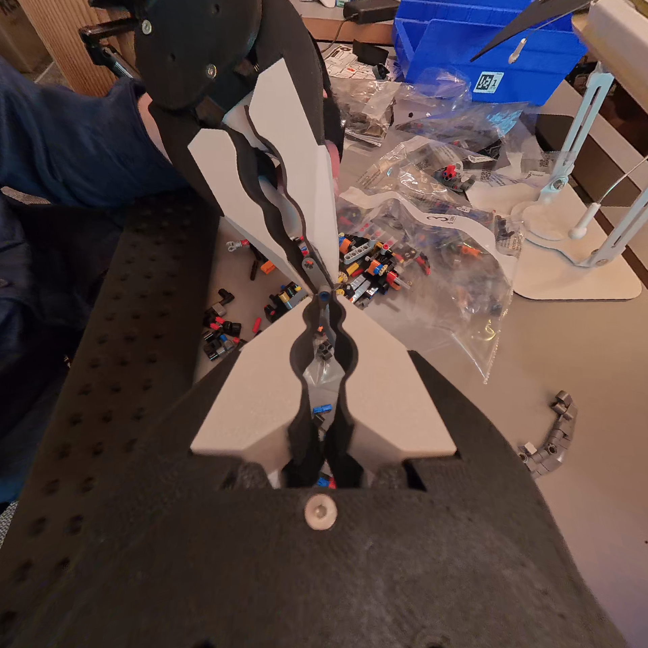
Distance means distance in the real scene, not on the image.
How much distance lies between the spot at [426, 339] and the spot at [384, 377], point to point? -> 20.6cm
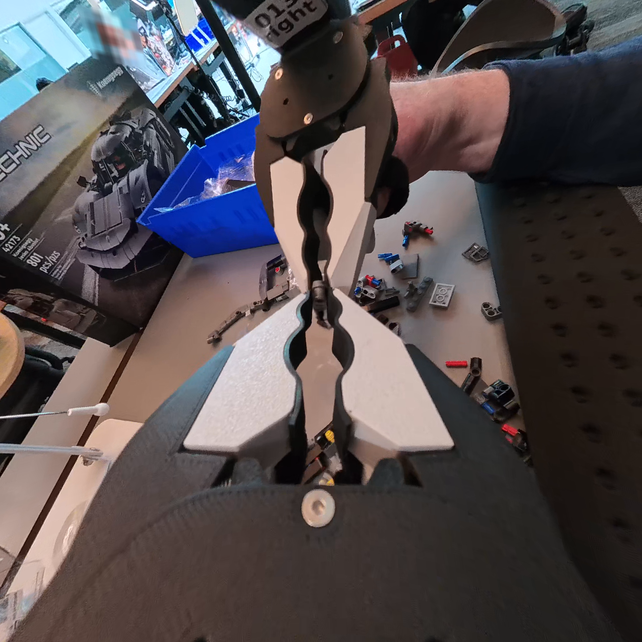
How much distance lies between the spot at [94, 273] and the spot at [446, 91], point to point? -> 48.3cm
